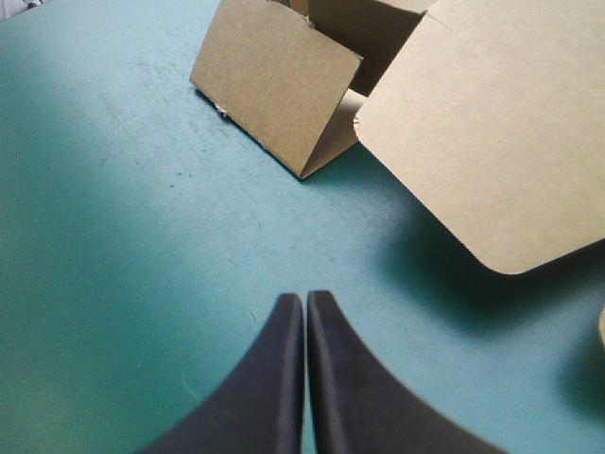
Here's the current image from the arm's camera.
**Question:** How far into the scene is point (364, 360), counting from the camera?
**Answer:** 8.3 centimetres

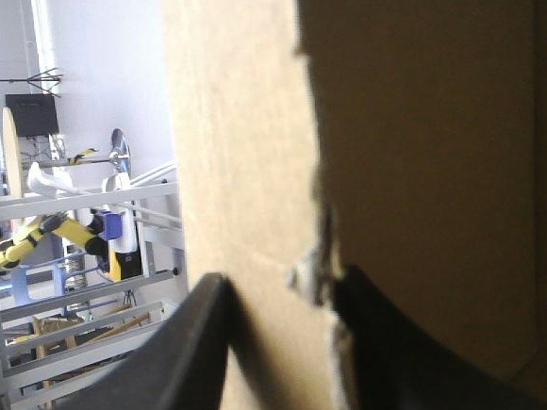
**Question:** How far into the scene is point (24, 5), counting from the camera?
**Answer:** 501.8 centimetres

